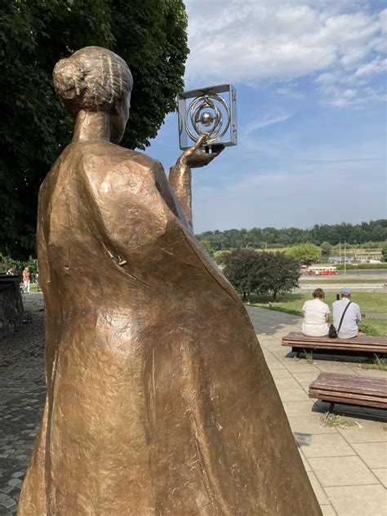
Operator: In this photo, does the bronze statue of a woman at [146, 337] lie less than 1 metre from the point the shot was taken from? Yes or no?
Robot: no
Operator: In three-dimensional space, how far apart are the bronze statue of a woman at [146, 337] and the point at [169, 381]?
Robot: 0.17 metres
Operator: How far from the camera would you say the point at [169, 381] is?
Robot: 2.41 metres
